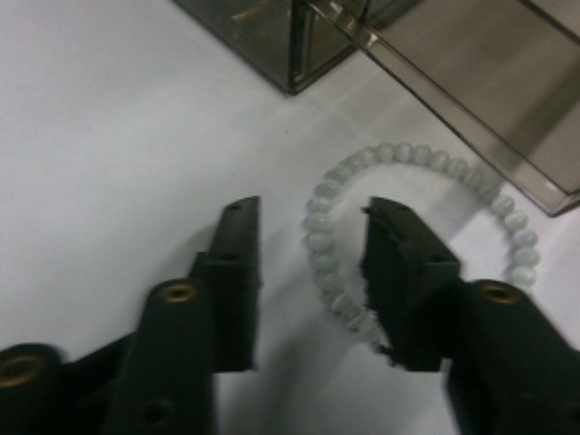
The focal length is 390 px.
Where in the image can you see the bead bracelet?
[385,153]

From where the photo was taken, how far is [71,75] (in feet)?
0.44

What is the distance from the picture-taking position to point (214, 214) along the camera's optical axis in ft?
0.38

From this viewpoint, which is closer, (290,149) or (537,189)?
(537,189)

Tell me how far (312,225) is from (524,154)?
56mm

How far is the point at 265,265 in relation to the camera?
0.364ft

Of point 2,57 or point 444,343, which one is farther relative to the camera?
point 2,57

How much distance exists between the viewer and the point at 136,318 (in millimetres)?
104

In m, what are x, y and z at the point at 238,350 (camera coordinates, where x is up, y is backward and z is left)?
(-0.025, -0.073, 0.010)

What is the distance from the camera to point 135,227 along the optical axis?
0.374 feet

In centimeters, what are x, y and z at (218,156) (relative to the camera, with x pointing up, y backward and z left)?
(1.9, -12.4, 2.3)

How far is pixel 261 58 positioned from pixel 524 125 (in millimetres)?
82

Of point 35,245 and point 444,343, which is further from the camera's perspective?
point 35,245

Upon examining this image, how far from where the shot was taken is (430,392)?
0.10m

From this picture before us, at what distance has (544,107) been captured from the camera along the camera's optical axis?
3.01 inches

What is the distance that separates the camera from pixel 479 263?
114mm

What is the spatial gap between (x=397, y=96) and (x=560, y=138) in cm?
6.6

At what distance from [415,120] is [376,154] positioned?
0.80 inches
